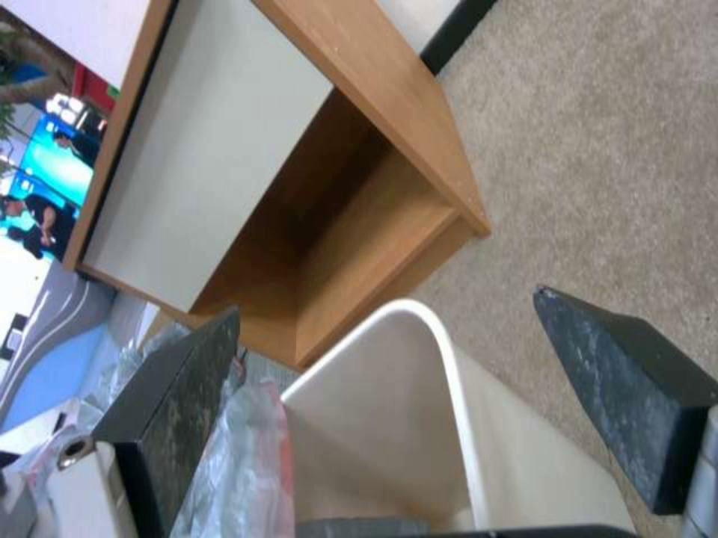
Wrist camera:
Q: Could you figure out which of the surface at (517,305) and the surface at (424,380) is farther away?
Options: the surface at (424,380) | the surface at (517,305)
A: the surface at (517,305)
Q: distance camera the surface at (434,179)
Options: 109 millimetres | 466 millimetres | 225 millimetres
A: 466 millimetres
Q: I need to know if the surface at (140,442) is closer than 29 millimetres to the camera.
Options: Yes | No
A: No
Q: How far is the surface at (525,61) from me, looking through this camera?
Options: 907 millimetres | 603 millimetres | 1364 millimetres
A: 603 millimetres
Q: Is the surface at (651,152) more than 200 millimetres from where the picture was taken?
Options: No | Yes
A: Yes
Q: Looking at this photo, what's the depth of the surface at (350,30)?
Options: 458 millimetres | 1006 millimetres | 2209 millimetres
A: 458 millimetres
